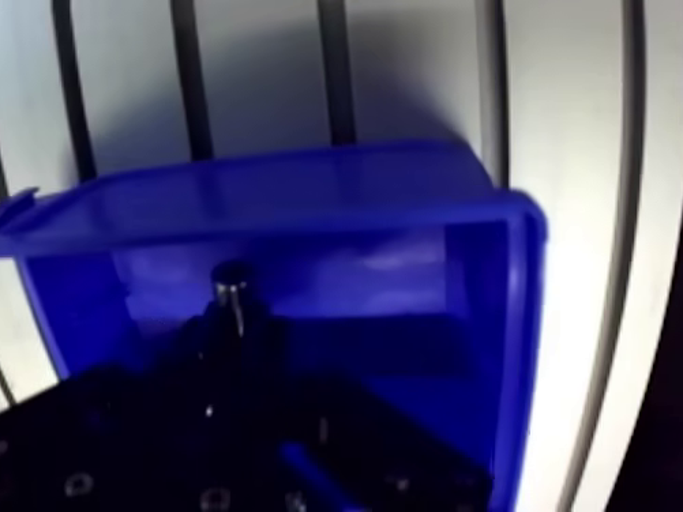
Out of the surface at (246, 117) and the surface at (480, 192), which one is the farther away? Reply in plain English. Of the surface at (246, 117) and the surface at (480, 192), the camera is farther from the surface at (246, 117).
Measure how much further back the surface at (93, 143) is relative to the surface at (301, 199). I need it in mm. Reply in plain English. The range offset of the surface at (93, 143) beyond the surface at (301, 199) is 67 mm.
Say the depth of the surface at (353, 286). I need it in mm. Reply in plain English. Measured from the camera, the surface at (353, 286) is 188 mm away.
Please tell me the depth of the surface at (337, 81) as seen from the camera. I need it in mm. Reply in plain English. The camera's distance to the surface at (337, 81) comes out to 166 mm.
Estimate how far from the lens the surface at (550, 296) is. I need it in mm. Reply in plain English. The surface at (550, 296) has a depth from the camera of 183 mm.
